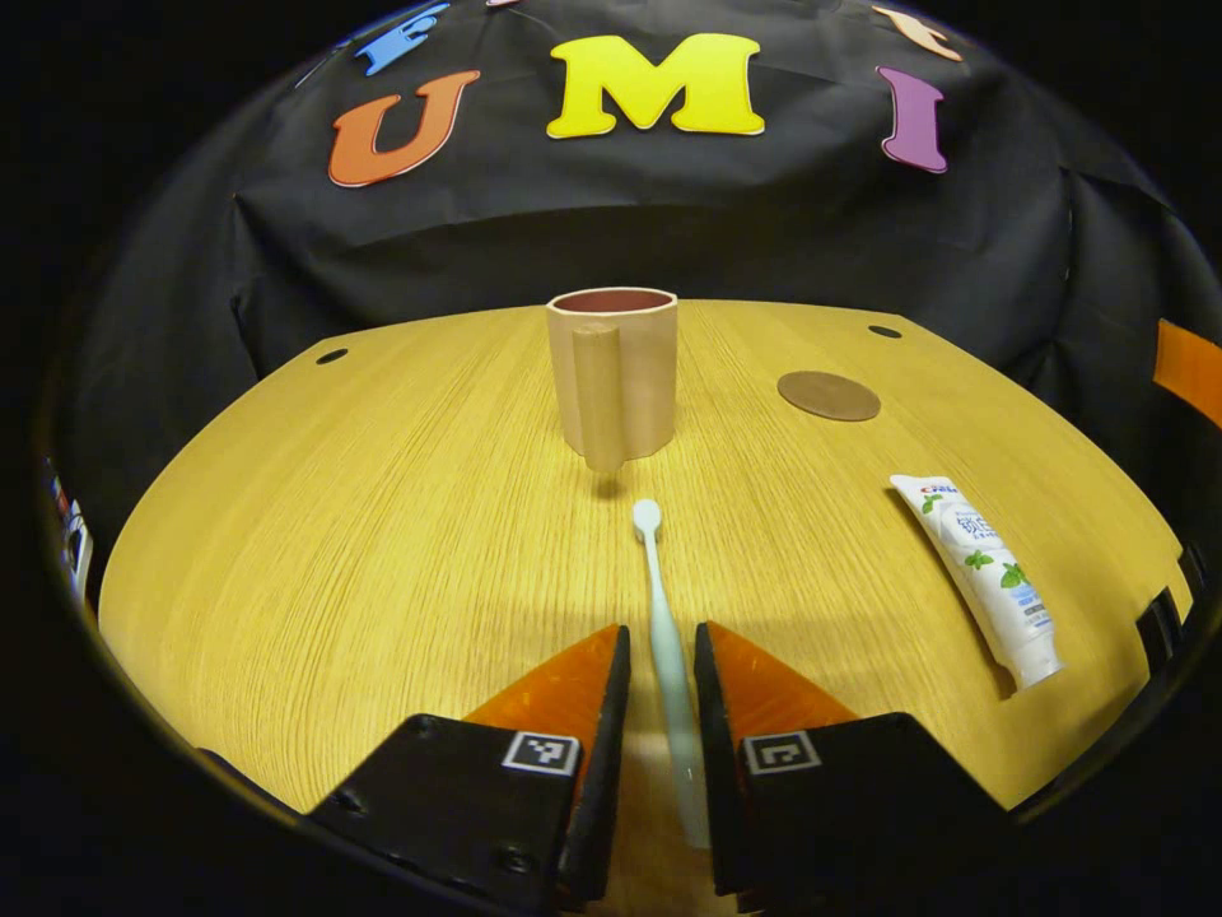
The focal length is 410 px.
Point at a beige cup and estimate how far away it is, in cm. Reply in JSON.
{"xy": [612, 326], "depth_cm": 17.1}
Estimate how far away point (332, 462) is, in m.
0.233
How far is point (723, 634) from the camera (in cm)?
13.2
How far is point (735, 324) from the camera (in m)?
0.484
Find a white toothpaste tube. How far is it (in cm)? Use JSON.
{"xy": [1003, 600], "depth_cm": 12.8}
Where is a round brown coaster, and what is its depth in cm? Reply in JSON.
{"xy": [821, 392], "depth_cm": 32.8}
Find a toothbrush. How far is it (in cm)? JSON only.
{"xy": [647, 511], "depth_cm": 20.1}
